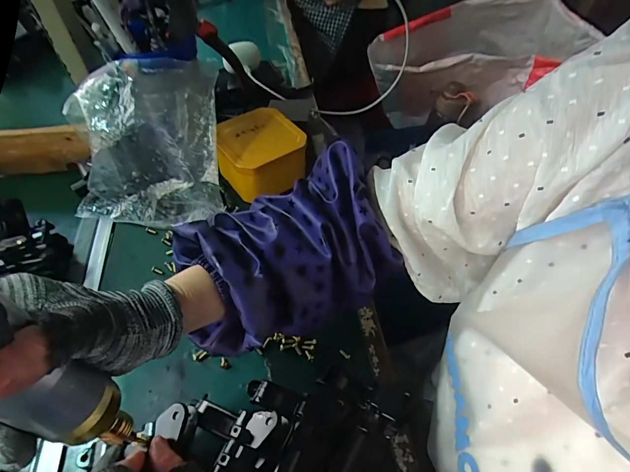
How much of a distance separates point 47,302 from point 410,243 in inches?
9.09

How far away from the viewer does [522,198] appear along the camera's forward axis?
0.723 feet

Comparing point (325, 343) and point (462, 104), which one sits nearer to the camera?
point (325, 343)

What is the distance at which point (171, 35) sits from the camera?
43.5 cm

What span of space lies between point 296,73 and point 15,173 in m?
0.471

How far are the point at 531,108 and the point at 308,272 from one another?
0.549 feet

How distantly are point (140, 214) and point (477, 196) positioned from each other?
38.2cm

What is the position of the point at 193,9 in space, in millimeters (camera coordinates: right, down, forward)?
(-138, -256, 421)

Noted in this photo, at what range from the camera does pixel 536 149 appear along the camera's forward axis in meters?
0.206

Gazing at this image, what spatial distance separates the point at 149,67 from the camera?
15.71 inches

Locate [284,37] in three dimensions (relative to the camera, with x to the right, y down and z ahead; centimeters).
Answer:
(-6.5, -42.2, 79.1)

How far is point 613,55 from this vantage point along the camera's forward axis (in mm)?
181

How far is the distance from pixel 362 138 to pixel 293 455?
28.04 inches

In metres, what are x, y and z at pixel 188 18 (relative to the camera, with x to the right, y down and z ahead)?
(-0.145, -0.250, 0.428)

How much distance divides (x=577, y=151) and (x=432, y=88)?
2.621 ft

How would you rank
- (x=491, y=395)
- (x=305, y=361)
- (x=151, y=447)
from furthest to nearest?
(x=305, y=361)
(x=151, y=447)
(x=491, y=395)

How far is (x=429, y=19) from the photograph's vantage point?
2.849 ft

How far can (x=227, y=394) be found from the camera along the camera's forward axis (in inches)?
13.44

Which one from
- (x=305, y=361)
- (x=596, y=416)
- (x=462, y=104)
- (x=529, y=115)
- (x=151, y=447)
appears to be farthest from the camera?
(x=462, y=104)

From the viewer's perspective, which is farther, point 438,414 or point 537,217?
point 438,414

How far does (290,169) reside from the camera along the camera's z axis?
0.458 meters

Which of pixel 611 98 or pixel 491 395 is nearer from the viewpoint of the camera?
pixel 611 98

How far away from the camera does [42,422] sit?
18.1 cm
